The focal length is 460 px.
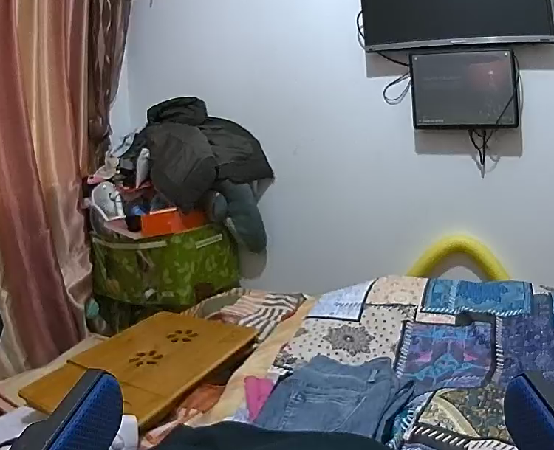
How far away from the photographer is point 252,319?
4.082ft

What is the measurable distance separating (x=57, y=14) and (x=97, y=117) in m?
0.57

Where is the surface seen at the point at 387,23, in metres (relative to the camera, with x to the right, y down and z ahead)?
(0.404, -0.771, 1.580)

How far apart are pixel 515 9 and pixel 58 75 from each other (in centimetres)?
192.2

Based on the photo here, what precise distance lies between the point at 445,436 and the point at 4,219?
172.6 centimetres

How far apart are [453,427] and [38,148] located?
189.4 cm

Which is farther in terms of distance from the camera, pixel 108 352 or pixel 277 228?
pixel 277 228

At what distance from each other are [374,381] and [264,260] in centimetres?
146.1

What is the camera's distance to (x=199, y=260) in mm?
1865

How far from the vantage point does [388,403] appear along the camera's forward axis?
0.59 m

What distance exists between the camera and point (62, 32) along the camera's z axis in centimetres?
187.6

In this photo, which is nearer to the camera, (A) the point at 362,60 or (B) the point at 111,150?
(A) the point at 362,60

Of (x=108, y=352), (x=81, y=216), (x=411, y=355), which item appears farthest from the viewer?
(x=81, y=216)

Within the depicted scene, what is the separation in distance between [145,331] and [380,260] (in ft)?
3.50

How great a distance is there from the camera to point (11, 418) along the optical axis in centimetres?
85.8

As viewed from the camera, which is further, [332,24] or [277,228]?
[277,228]

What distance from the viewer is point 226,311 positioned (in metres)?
1.29

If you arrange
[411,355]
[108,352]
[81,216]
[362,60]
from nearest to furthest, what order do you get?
[411,355] → [108,352] → [362,60] → [81,216]

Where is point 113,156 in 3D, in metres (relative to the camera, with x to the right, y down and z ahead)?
(-0.802, -0.338, 2.128)

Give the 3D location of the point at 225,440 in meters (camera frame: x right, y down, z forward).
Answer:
(-0.071, 0.282, 0.554)

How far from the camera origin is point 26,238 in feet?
5.50

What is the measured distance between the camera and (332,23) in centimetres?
174.7

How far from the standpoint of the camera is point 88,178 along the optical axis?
2.04 meters
